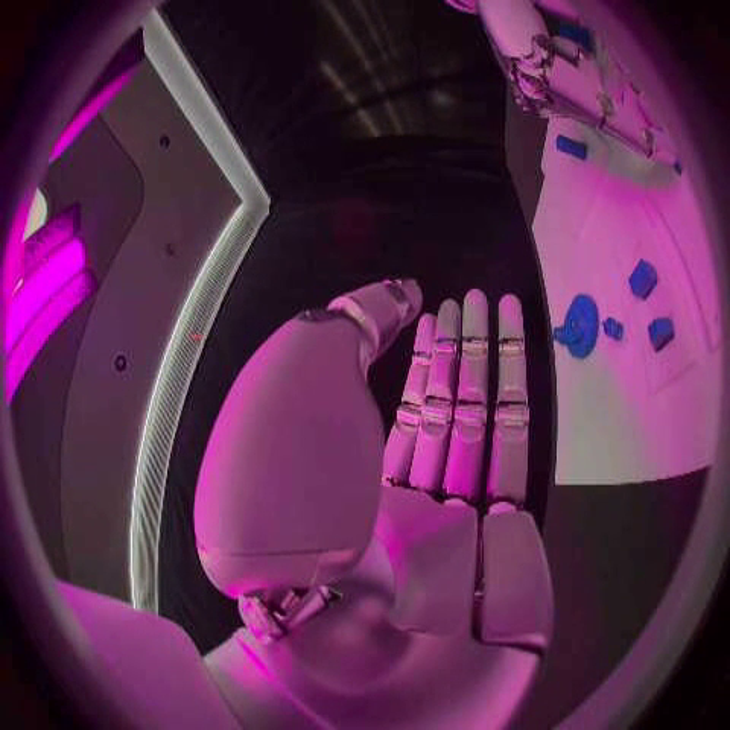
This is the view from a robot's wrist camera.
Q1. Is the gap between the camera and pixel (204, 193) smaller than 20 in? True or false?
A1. false

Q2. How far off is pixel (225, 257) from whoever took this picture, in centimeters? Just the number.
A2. 134.1

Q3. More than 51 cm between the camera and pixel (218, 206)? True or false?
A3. true

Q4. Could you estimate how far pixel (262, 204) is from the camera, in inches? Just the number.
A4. 58.2

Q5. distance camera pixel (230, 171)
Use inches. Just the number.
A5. 47.8

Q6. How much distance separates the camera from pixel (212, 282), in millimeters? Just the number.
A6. 1287

